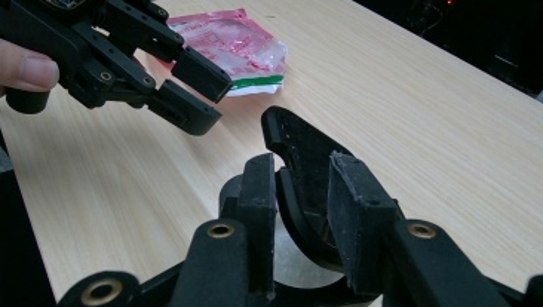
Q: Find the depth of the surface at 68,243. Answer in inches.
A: Around 8.5 in.
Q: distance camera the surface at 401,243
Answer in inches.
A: It's about 2.6 in away.
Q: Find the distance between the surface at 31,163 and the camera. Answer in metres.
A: The surface at 31,163 sits about 0.258 m away.
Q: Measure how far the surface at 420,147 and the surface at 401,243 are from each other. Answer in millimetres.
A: The distance is about 307 mm.
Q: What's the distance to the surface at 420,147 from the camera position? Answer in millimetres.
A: Maybe 343 mm.
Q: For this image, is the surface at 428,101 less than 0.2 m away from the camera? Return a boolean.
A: False
